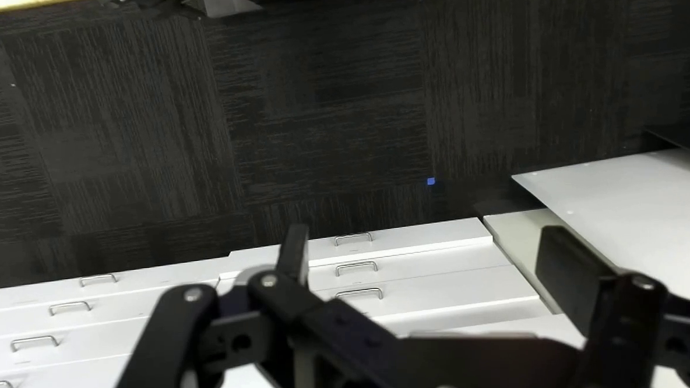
What distance separates the spot at pixel x=451, y=124 from the camera? Measure in feet. Roughly is fine. Number only.

4

Which is closer to the camera if you compare the spot at pixel x=407, y=84 and the spot at pixel x=598, y=324?

spot at pixel x=598, y=324

Now determine: the spot at pixel x=423, y=339 or the spot at pixel x=119, y=151, which is farther from the camera?

spot at pixel x=119, y=151

please estimate depth for the spot at pixel x=609, y=102
Measure in feet. Roughly is fine. Number only.

4

how far is it the spot at pixel x=423, y=339 to the spot at pixel x=407, y=84
Measure in feet. Roughly is fine. Number only.

4

What's the distance between the spot at pixel x=451, y=124 and the spot at pixel x=598, y=324? Measure in feet. Roughly is fine. Number only.

4

Depth to the spot at pixel x=547, y=20, please. Measure in feet. Roughly is fine. Number only.

4

Next, the distance between the spot at pixel x=119, y=151 and the spot at pixel x=609, y=102. Measure in feet. Roughly is fine. Number only.

5

